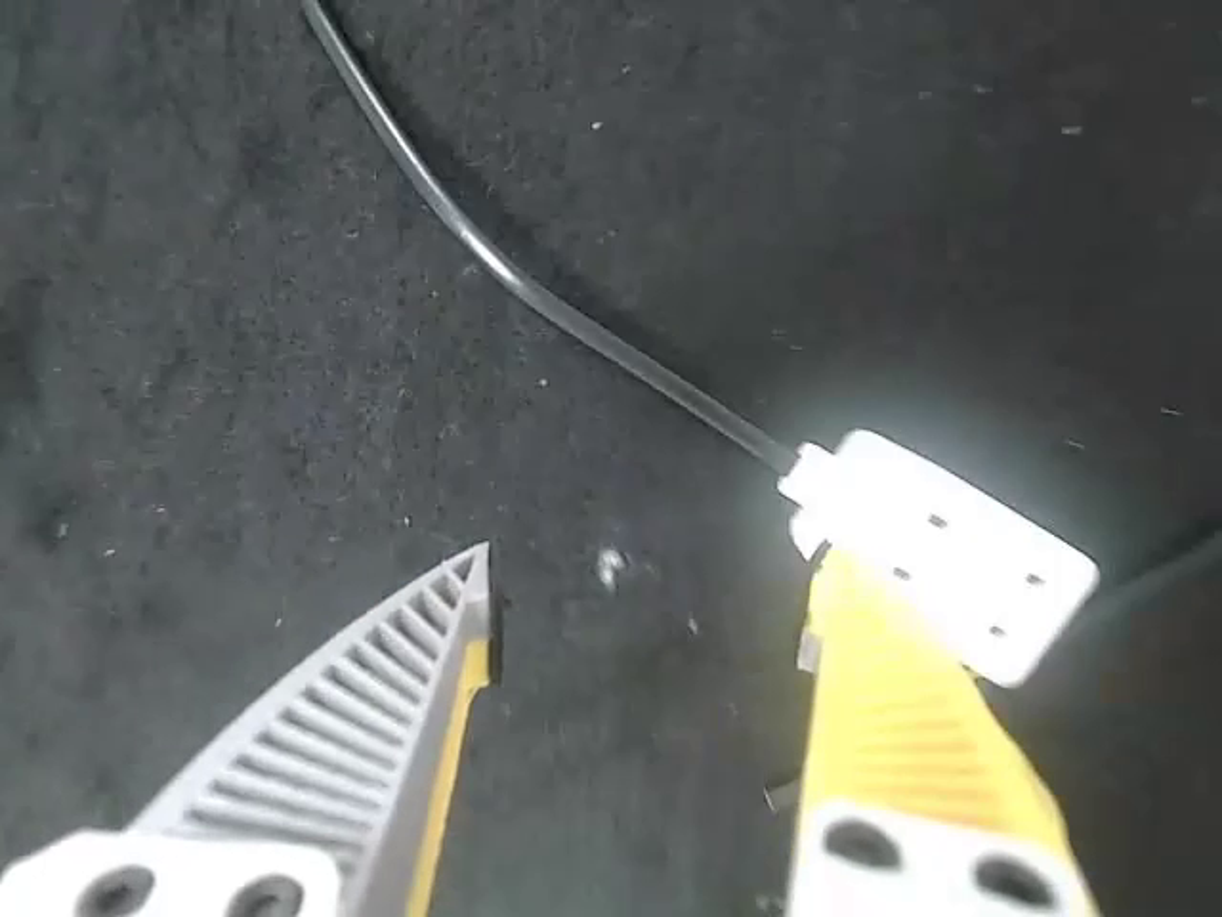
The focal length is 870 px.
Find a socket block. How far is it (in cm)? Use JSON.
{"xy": [948, 549], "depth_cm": 16.0}
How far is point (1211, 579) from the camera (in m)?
0.176
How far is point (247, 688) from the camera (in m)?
0.188
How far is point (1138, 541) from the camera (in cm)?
17.6
